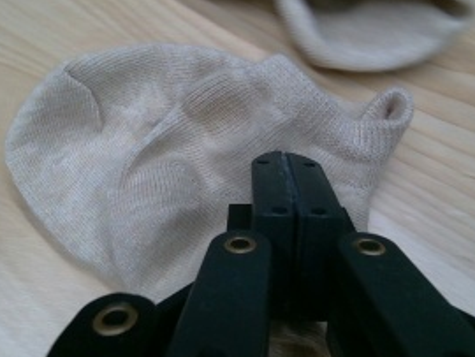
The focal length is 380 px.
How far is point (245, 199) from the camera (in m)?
0.10
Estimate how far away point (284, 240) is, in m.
0.07
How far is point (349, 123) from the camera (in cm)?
10.0
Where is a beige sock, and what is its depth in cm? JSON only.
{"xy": [146, 123], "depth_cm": 10.1}
